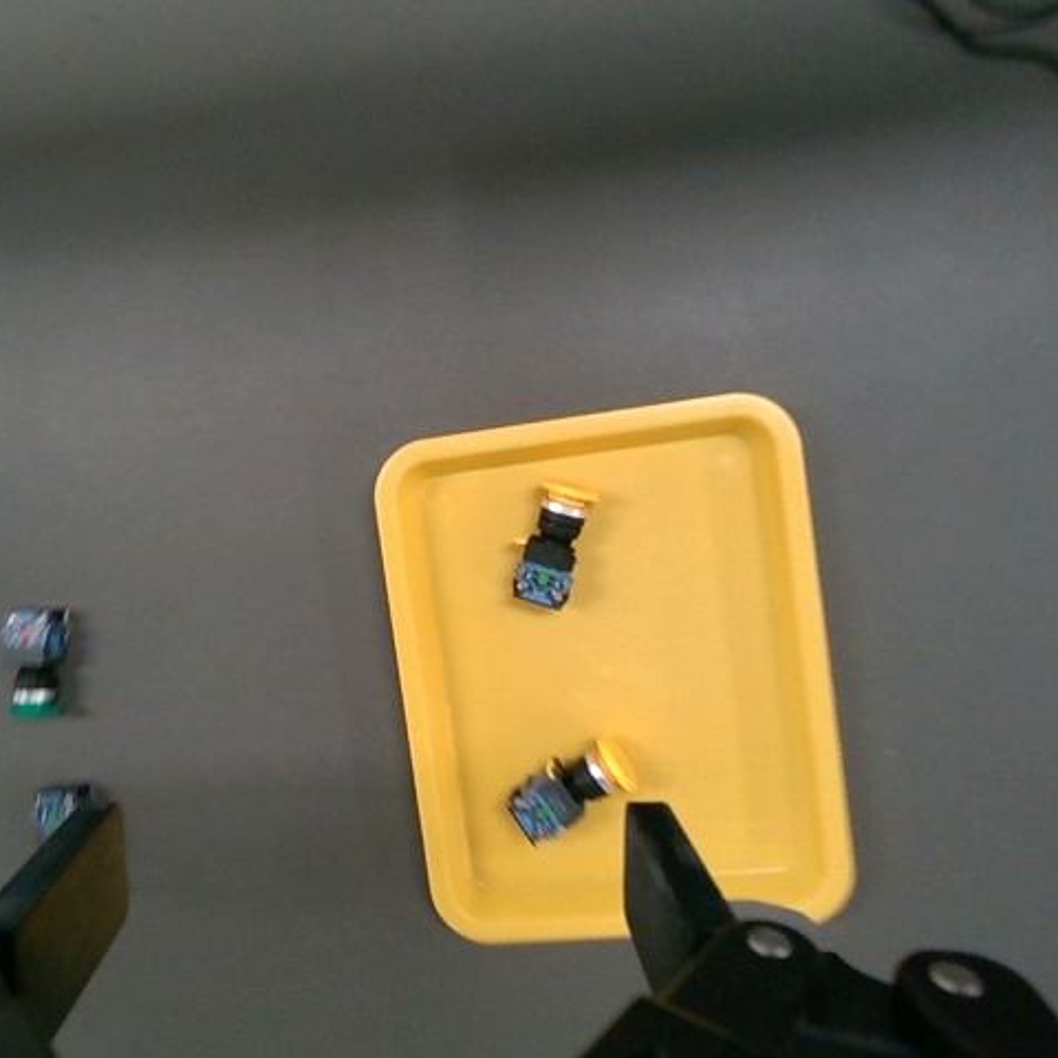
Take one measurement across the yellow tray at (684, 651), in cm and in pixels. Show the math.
Actual size ~ 26.3 cm
Edge pixels: (404, 705), (826, 650)
Apparent size = sqrt((826 - 404)**2 + (705 - 650)**2) = 426 px
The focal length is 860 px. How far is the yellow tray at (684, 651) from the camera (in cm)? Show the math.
Distance = focal length * actual size / apparent size = 860 * 26.3 / 426 = 53.1 cm
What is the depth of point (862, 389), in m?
0.518
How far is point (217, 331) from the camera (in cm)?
59.1
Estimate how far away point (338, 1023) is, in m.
0.601
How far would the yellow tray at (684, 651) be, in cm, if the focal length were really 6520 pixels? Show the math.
Distance = focal length * actual size / apparent size = 6520 * 26.3 / 426 = 402.5 cm
